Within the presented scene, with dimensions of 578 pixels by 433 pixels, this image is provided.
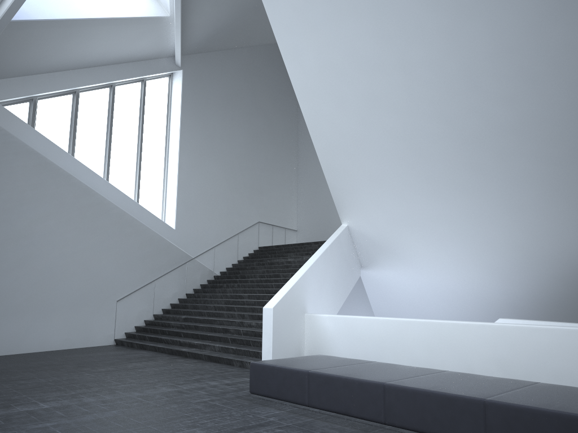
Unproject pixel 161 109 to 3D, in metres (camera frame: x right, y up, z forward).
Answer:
(-4.59, 3.86, 17.98)

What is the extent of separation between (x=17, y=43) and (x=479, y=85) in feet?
33.4

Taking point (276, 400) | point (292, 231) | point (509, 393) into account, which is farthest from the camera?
point (292, 231)

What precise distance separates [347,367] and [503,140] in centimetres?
556

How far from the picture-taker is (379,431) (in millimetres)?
5533

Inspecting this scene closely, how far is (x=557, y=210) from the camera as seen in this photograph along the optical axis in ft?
32.6

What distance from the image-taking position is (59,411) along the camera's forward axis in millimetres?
6407

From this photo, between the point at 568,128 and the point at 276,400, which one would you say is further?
the point at 568,128

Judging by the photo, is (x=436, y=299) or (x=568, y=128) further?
(x=436, y=299)

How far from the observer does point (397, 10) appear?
890 cm

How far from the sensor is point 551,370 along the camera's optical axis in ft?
25.5

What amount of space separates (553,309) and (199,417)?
31.9 feet

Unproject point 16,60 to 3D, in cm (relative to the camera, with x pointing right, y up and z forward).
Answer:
(-659, 377, 1211)

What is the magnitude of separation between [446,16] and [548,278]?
6.66m

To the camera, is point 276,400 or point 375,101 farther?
point 375,101

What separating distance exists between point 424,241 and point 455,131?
429 cm

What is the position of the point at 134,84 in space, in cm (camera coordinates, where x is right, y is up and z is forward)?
(-524, 448, 1693)

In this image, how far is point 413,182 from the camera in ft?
39.7

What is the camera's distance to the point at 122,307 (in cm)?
1512

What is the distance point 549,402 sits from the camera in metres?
4.63

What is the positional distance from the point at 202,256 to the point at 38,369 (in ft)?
29.3

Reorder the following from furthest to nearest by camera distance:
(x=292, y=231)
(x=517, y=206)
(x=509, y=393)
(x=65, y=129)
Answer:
1. (x=292, y=231)
2. (x=65, y=129)
3. (x=517, y=206)
4. (x=509, y=393)

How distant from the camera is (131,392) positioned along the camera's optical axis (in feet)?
25.3
